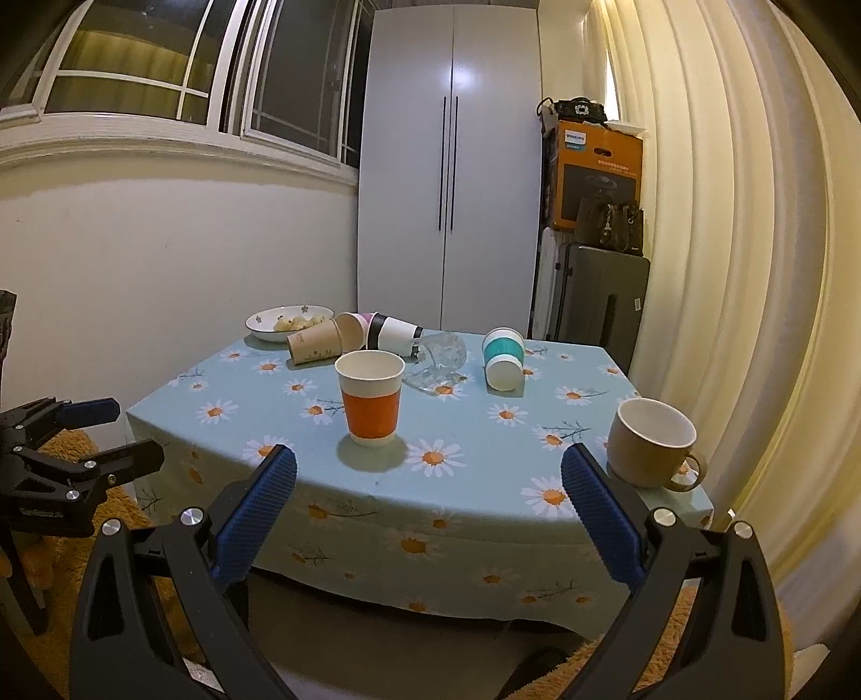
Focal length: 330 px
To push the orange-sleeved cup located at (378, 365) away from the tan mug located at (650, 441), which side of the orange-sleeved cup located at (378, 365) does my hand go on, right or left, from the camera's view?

right

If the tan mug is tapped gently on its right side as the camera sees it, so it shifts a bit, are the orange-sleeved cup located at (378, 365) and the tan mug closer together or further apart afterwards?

closer together

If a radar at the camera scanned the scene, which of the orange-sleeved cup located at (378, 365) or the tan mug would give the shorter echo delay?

the tan mug

